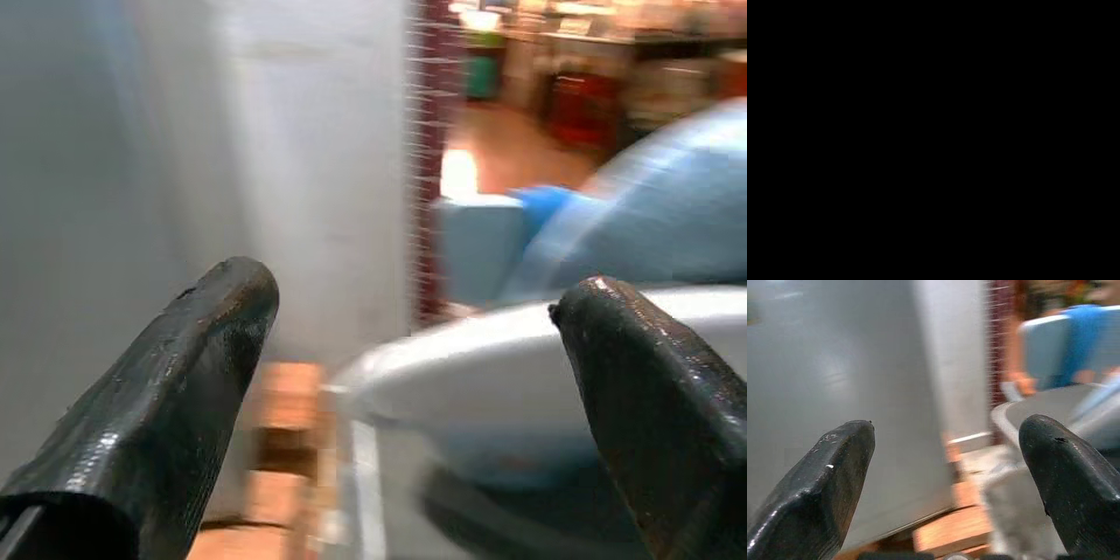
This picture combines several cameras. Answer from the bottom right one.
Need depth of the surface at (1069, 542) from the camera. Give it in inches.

Approximately 2.8 inches.

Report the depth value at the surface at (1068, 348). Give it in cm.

It's 81.8 centimeters away.

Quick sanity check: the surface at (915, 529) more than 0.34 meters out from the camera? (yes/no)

Yes.

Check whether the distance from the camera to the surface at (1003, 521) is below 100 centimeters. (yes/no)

Yes.

